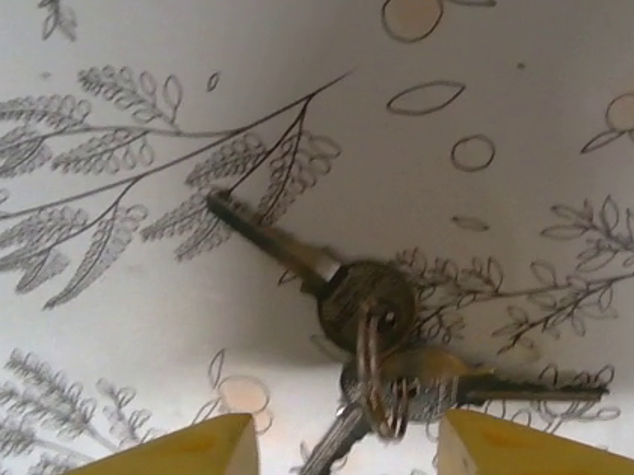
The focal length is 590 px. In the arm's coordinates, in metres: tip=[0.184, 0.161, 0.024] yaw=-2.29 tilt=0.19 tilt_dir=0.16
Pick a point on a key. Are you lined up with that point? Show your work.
Key: at (367, 308)
Going straight down, the gripper lands at: (358, 389)
Offset right in the image ≈ 0.002 m
Offset up in the image ≈ 0.016 m
Image right, in the arm's axes = (cos(yaw), sin(yaw)) = (cos(-2.29), sin(-2.29)) = (-0.659, -0.752)
Image up, in the arm's axes = (-sin(yaw), cos(yaw)) = (0.752, -0.659)
Move = offset right * image right + offset up * image up = 0.002 * (-0.659, -0.752) + 0.016 * (0.752, -0.659) = (0.011, -0.012) m
Target = tip + move = (0.184, 0.161) + (0.011, -0.012) = (0.195, 0.149) m
Length of the move = sqrt(0.011^2 + (-0.012)^2) = 0.016 m
Lined up (within 0.02 m)? 0.016 < 0.02, so yes
